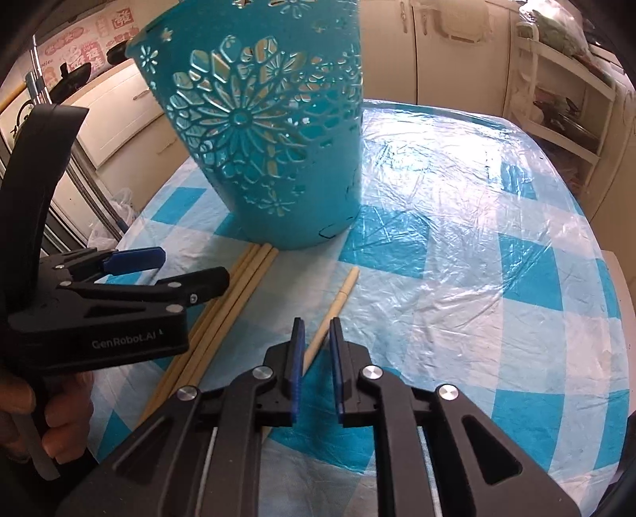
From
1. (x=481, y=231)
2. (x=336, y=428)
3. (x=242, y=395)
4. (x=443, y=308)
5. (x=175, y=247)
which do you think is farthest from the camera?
(x=175, y=247)

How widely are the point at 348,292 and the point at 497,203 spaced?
0.151 metres

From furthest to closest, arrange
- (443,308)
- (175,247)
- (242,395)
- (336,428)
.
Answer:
(175,247) > (443,308) > (336,428) > (242,395)

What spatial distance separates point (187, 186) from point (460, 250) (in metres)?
0.284

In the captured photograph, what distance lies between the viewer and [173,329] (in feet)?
0.264

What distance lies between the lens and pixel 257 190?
0.398 ft

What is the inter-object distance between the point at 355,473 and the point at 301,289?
0.356 feet

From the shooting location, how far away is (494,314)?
114 mm

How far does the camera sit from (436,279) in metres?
0.136

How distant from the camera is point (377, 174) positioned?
0.661 ft

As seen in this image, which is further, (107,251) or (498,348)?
(107,251)

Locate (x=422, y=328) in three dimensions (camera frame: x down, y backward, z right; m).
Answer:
(0.033, -0.121, 0.057)

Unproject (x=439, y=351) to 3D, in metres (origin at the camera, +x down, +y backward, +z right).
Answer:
(0.044, -0.111, 0.063)

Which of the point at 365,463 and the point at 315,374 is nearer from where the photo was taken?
the point at 365,463

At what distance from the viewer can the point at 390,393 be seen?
0.067m

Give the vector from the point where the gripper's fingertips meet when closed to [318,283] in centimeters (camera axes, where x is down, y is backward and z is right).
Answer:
(-2.6, -2.0, 0.0)

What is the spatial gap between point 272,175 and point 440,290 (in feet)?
0.371

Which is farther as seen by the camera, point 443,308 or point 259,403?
point 443,308

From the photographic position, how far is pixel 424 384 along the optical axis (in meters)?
0.103

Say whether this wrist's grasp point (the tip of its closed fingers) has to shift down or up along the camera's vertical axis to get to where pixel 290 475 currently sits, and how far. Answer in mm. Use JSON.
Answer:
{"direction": "down", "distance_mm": 65}

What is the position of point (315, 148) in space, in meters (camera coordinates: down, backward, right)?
(-0.056, -0.107, -0.001)

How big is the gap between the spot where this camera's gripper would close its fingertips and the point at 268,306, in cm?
3.6

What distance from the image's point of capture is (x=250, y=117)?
8.5 centimetres

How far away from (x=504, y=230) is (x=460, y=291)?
7.3 cm

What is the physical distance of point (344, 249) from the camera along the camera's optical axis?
16.1 centimetres

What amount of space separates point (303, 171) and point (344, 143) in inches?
1.05

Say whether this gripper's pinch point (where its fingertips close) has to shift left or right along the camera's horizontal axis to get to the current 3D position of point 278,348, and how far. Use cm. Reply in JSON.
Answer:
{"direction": "left", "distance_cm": 1.8}
